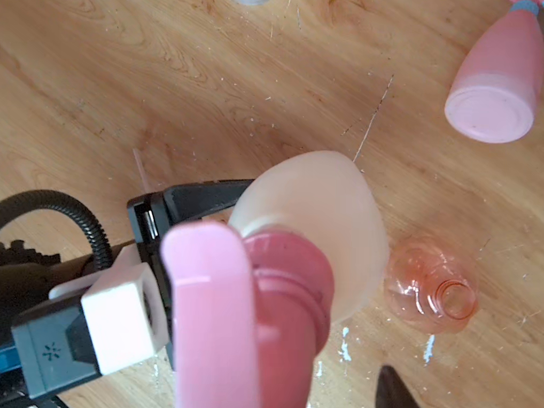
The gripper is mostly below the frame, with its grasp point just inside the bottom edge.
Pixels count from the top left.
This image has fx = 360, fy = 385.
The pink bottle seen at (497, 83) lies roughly 33 cm from the fingertips.
